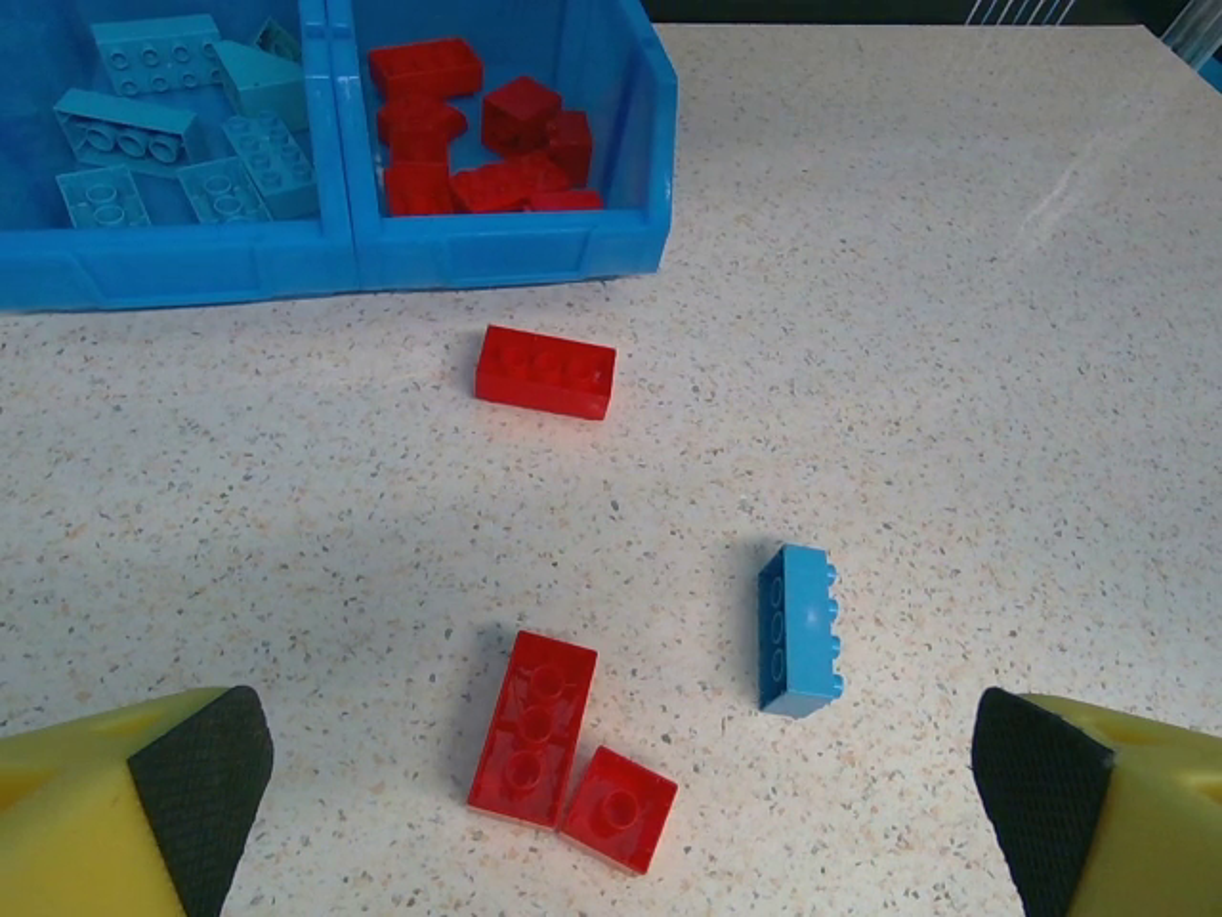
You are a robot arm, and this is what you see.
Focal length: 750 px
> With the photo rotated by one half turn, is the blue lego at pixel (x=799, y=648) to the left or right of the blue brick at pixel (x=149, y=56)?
left
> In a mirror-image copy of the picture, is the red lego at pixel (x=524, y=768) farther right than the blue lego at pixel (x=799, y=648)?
yes
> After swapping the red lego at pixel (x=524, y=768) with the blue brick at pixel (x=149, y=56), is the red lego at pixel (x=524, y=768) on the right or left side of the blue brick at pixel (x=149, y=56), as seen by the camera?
left
